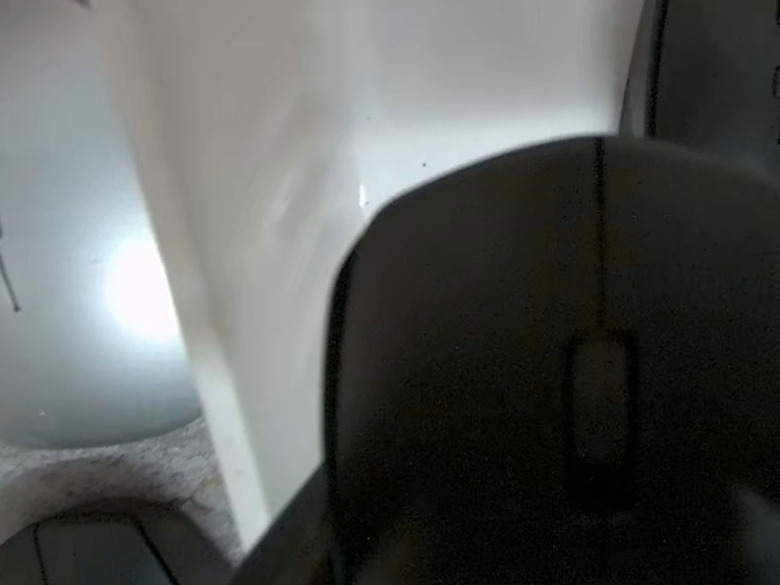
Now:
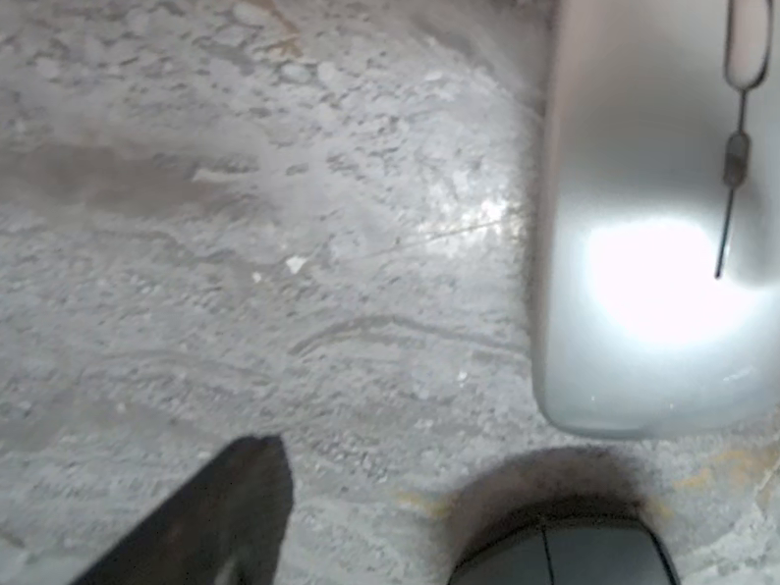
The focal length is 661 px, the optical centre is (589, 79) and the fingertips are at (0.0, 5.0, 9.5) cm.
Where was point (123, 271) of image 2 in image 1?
out of view
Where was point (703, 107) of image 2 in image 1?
out of view
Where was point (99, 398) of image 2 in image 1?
out of view
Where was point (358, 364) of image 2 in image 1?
out of view
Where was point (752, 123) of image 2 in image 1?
out of view
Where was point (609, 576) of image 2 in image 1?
[99, 564]
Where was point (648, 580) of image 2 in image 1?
[141, 564]
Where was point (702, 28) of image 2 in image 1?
out of view
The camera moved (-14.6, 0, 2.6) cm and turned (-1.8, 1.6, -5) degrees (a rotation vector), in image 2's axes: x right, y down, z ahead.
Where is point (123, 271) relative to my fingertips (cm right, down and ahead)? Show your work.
Match in image 1: out of view, so can't triangulate
Depth ~ 11.8 cm
Right of the camera ~ -8.3 cm
Down from the camera ~ 3.2 cm
Offset = (right, down, depth) - fingertips = (-8.3, 3.2, 11.8) - (0.0, 5.0, 9.5) = (-8.3, -1.8, 2.3) cm
Between the fingers? no
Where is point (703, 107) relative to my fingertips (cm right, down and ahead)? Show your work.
Match in image 1: out of view, so can't triangulate
Depth ~ 10.1 cm
Right of the camera = (x - centre x) * depth / focal length = (703 - 589) * 10.1 / 661 = 1.7 cm
Down from the camera = (y - centre y) * depth / focal length = (107 - 79) * 10.1 / 661 = 0.4 cm
Offset = (right, down, depth) - fingertips = (1.7, 0.4, 10.1) - (0.0, 5.0, 9.5) = (1.7, -4.6, 0.6) cm
Between the fingers? no
